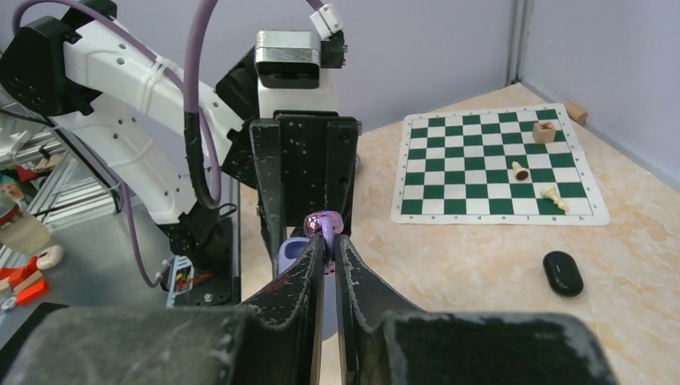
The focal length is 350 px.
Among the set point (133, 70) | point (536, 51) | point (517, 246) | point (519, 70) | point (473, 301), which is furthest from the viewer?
point (519, 70)

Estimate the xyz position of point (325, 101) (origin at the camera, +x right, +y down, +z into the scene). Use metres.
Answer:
(-0.011, -0.070, 0.260)

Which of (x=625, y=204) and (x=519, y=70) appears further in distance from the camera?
(x=519, y=70)

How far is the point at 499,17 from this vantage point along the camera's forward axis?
2.559 ft

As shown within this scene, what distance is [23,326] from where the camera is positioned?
620 mm

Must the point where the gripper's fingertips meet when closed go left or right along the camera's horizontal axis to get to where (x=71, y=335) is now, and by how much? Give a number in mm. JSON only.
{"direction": "left", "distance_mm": 21}

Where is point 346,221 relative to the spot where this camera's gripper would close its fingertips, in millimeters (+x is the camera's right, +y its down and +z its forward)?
(9, 1, 128)

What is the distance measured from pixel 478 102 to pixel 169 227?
70.1 centimetres

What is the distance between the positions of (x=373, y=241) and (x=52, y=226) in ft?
2.609

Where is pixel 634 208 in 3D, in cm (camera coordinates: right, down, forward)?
(45.0, 2.1, 52.3)

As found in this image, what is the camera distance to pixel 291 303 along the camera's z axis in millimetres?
78

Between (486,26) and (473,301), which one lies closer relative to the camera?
(473,301)

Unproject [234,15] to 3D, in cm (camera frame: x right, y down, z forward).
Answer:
(-20.4, -34.6, 66.4)

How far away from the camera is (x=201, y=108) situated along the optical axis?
35.7cm

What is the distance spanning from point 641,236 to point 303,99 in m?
0.529

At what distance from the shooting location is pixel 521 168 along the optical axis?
61.1cm

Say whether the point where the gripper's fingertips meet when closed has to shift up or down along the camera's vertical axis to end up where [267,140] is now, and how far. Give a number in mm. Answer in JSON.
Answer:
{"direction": "up", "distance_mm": 59}

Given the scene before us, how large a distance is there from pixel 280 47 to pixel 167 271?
0.569 meters

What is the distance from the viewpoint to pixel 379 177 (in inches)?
27.62

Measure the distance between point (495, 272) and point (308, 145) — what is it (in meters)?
0.378

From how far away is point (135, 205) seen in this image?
2.680ft

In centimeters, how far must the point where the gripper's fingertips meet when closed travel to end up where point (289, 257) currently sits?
8.5

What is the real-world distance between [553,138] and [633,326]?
0.364 meters

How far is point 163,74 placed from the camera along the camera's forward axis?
1.161 feet

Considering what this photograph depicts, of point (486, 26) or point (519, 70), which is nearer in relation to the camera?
point (486, 26)

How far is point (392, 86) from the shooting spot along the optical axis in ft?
2.739

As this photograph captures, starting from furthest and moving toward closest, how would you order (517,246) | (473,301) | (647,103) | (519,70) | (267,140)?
(519,70), (647,103), (517,246), (473,301), (267,140)
